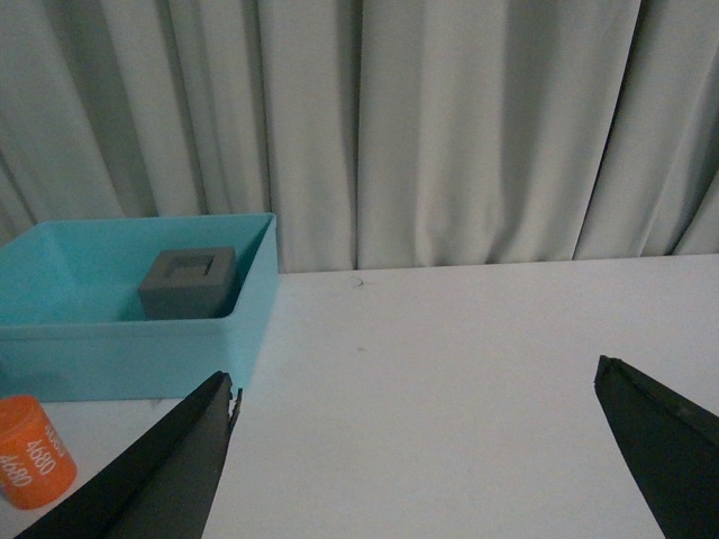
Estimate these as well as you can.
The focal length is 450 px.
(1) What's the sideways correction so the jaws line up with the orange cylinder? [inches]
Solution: 10.1 in left
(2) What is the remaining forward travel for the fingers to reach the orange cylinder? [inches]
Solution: 5.6 in
